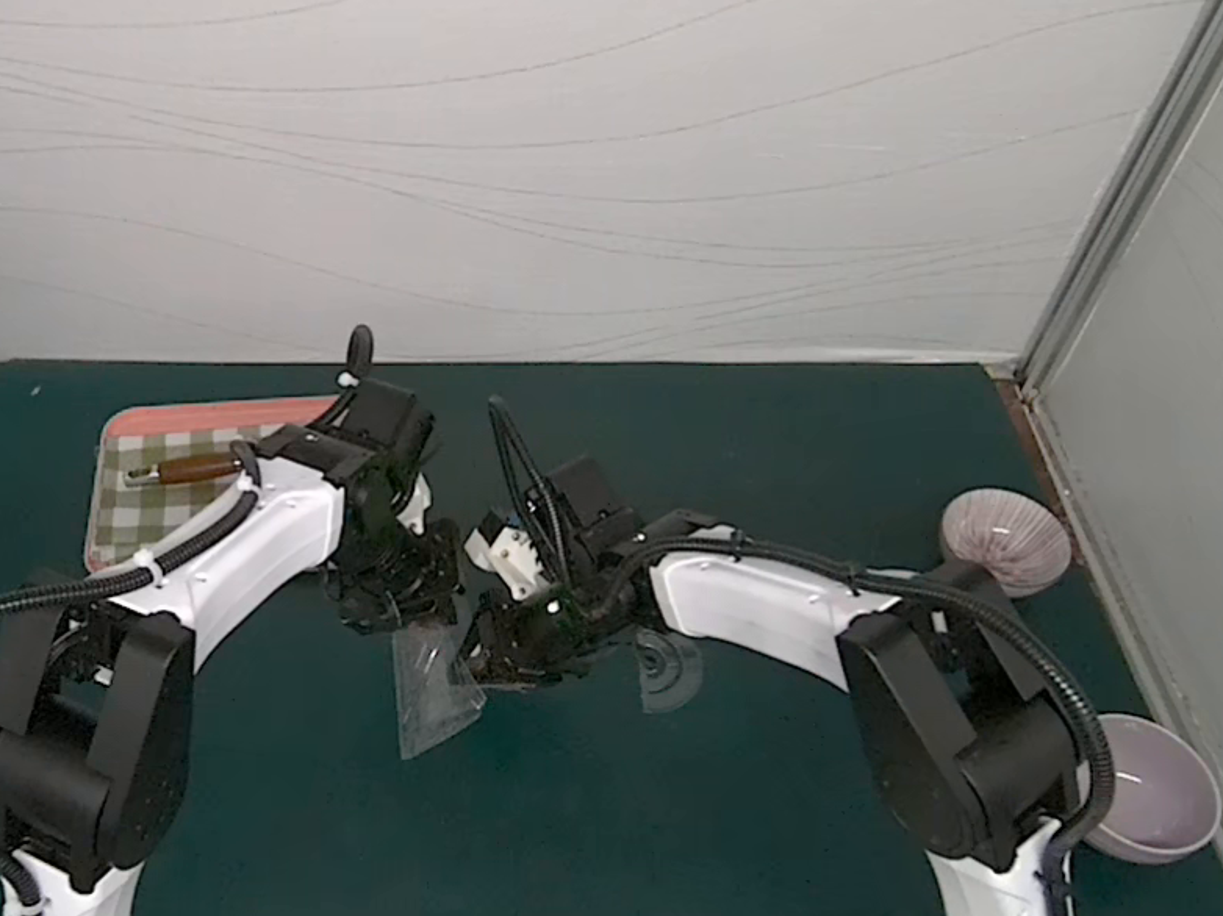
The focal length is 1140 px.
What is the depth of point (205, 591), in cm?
58.9
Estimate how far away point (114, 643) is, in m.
0.570
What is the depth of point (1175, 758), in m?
0.894
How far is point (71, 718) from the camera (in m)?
0.564
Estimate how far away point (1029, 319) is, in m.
1.229
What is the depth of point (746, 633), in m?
0.685
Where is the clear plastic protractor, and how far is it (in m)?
(670, 669), 1.012 m
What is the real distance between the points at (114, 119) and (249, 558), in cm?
58.3
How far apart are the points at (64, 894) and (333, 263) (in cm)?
75.3
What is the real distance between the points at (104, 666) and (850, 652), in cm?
37.4
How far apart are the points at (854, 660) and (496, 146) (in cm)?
65.5
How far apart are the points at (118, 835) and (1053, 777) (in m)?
0.458
